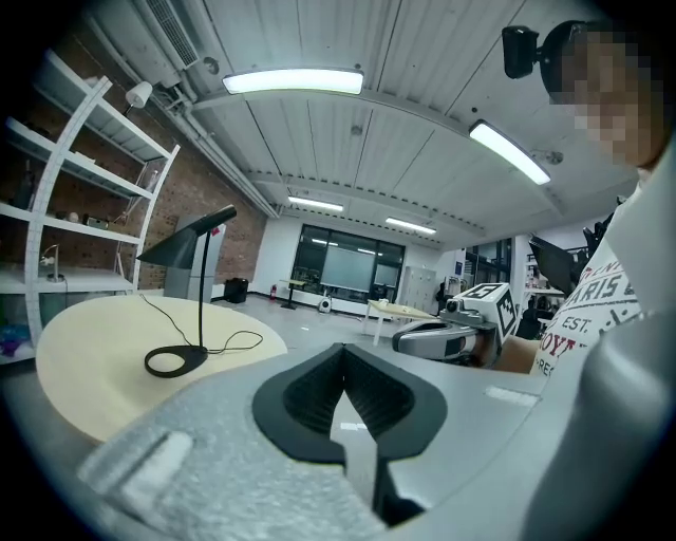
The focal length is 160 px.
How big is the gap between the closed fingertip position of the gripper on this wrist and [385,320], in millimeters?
5172

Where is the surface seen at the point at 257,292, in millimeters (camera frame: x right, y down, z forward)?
(-2622, 803, 4708)

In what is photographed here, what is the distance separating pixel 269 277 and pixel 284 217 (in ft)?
6.513

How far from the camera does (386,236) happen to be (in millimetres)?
5072

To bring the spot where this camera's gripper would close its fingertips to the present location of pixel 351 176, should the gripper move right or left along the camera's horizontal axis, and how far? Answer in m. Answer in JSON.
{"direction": "right", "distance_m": 0.201}

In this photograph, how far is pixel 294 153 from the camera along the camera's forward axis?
220.0 cm

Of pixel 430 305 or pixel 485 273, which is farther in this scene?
pixel 485 273

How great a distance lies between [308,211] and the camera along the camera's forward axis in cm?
487.2

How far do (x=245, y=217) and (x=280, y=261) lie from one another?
1.749 metres

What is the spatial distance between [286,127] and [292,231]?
3.415 metres

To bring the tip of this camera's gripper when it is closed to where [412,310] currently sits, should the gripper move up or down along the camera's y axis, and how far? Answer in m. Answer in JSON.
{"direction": "down", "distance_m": 0.736}

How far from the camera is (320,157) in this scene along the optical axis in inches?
88.24

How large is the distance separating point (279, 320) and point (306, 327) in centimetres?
59.8

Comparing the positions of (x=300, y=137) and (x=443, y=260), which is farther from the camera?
(x=443, y=260)

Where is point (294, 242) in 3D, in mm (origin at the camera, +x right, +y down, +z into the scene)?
(-1428, -774, 4870)

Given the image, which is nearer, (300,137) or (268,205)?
(300,137)

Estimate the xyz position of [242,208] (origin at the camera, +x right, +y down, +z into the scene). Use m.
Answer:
(-2.272, -1.368, 3.268)

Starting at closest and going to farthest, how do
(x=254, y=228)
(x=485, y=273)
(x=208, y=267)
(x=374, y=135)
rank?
(x=374, y=135)
(x=208, y=267)
(x=254, y=228)
(x=485, y=273)

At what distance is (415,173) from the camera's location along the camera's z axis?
6.928 feet

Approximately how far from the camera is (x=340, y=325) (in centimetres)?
368.0

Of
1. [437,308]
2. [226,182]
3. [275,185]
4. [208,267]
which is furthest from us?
[437,308]

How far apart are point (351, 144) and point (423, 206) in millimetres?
2039

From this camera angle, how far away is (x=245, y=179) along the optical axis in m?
2.496

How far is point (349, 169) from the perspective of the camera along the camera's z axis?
2.422 metres

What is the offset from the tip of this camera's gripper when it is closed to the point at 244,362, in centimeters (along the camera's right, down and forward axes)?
(-33.7, 27.9, 34.4)

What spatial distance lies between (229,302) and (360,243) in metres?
4.135

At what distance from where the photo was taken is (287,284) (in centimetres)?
480.4
